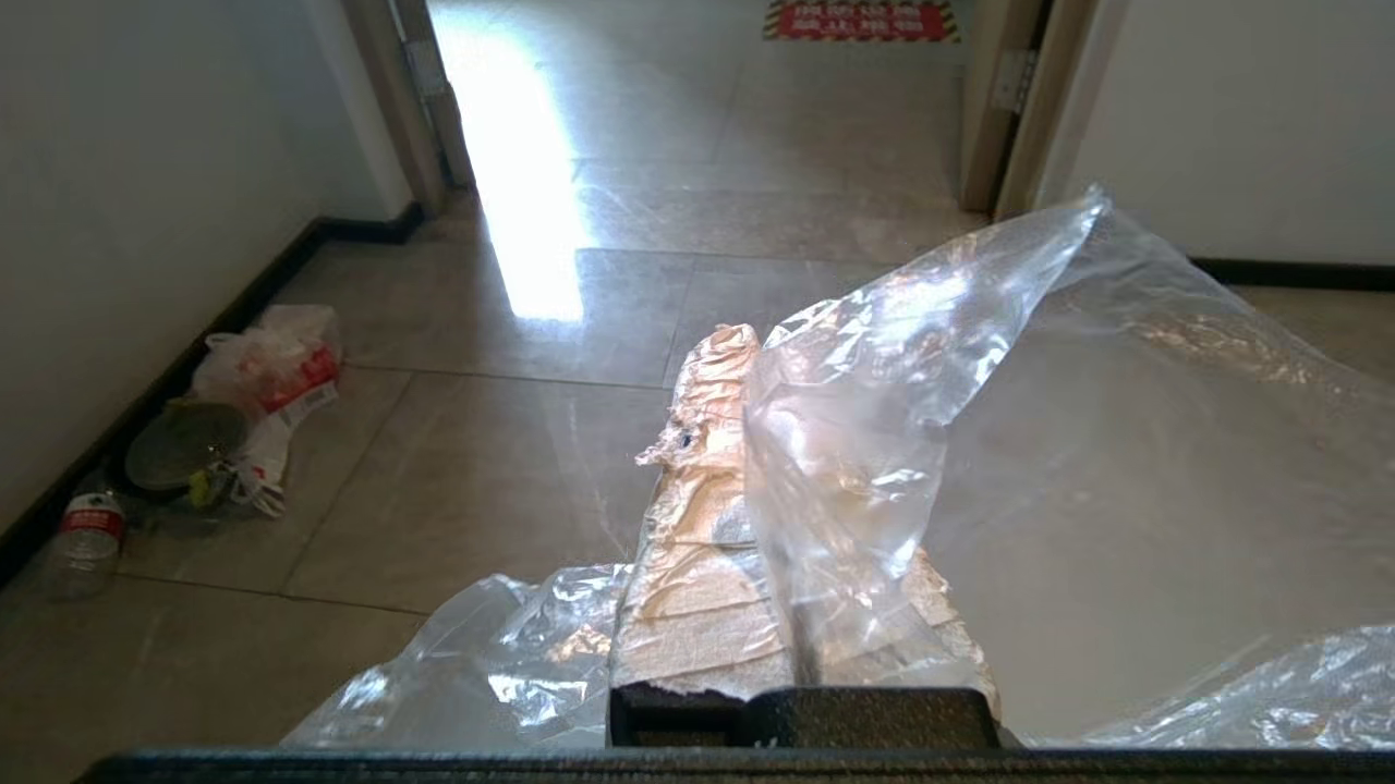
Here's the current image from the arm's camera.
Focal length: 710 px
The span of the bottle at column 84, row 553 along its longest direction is 154 millimetres.
